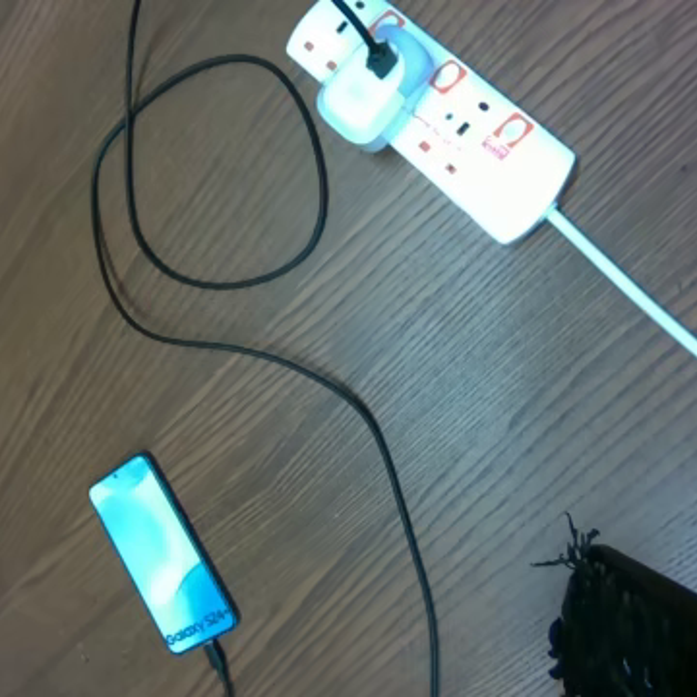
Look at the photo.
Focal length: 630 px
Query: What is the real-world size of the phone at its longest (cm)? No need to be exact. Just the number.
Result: 16
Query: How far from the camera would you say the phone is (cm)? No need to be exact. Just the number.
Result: 52
